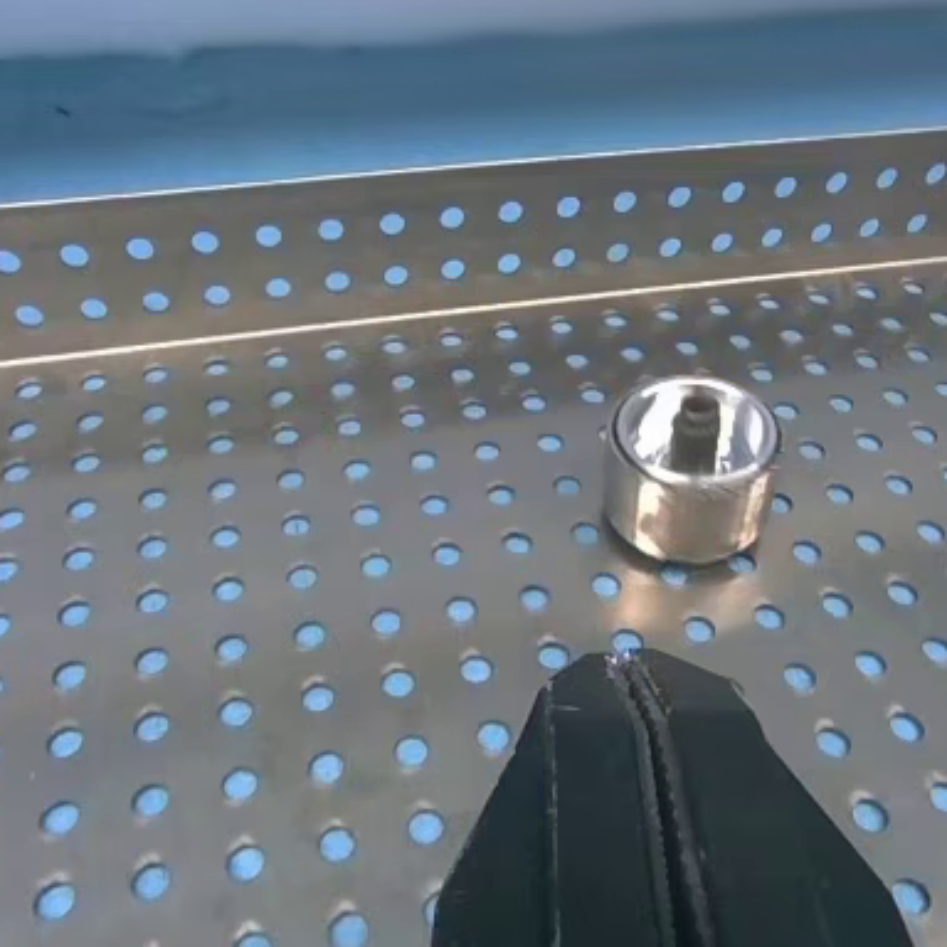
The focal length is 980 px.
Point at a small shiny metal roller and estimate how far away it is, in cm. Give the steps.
Pixel: (691, 442)
Edge pixels: (686, 560), (696, 376)
Size in the image = sqrt((696 - 686)^2 + (560 - 376)^2) = 184 px
True size: about 4.0 cm
Distance from the camera = focal length * true size / size in the image = 980 * 4.0 / 184 = 21.3 cm
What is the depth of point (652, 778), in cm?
7.5
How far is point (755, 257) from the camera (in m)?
0.286
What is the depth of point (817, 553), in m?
0.225
